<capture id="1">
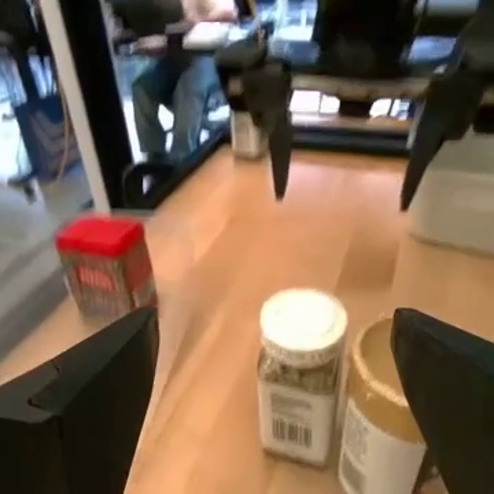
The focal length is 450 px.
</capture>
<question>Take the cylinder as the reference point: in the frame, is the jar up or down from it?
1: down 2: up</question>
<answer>2</answer>
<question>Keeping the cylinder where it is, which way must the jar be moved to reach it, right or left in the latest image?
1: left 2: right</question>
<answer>2</answer>
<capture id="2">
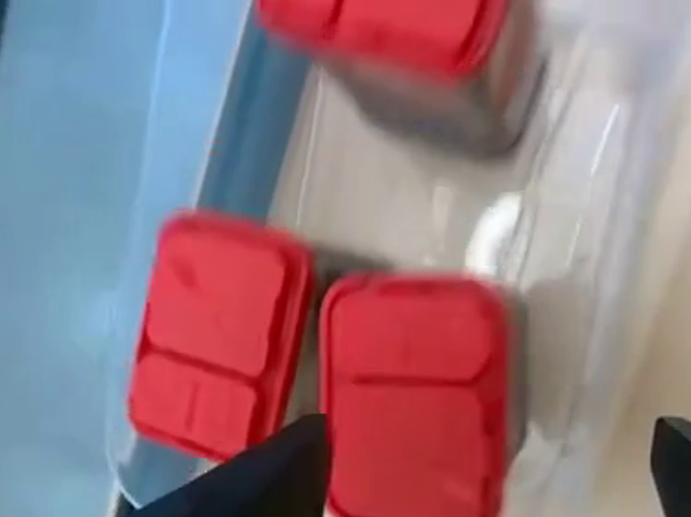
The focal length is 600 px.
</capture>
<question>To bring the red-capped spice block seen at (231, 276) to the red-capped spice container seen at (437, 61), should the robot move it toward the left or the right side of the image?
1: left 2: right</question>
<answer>2</answer>
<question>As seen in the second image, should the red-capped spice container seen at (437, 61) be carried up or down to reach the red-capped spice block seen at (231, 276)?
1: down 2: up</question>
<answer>1</answer>
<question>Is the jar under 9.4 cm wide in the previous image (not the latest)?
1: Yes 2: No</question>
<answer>1</answer>
